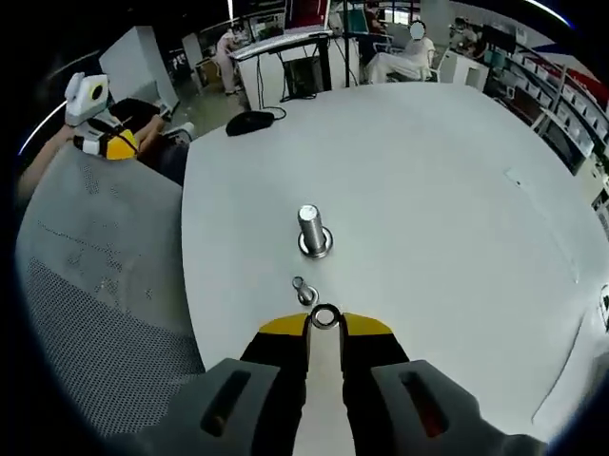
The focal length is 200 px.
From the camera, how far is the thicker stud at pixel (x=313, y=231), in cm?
17.8 cm.
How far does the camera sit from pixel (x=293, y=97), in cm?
46.3 cm.
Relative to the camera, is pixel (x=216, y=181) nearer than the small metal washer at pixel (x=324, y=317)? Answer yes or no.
No.
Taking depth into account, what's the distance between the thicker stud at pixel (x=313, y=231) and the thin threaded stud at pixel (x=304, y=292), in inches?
2.5 in.
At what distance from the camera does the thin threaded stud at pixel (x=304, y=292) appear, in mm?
192 mm.
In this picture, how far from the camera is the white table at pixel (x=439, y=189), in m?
0.251 m.
